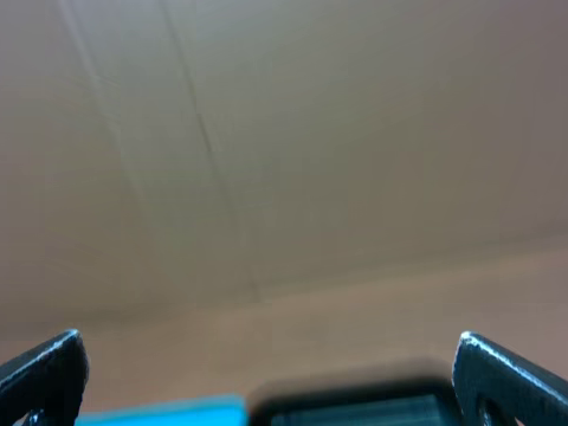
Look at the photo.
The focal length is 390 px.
Prompt: Tell me the distance between the camera and the black tray located at 361,408. [centimetres]
Response: 35.8

Prompt: Tell me the distance between the camera and the point at 128,246. [centimetres]
Response: 66.9

Prompt: Tell me the distance between the camera and the point at 296,36. [centimetres]
Response: 52.6

Prompt: Tell me the distance between the camera and the point at 520,232. [centimetres]
Response: 59.8

Prompt: Tell me the distance between the camera and the point at 566,239. [centimetres]
Response: 55.2

Prompt: Tell me the distance between the camera and the point at 181,363. [centimetres]
Response: 51.4

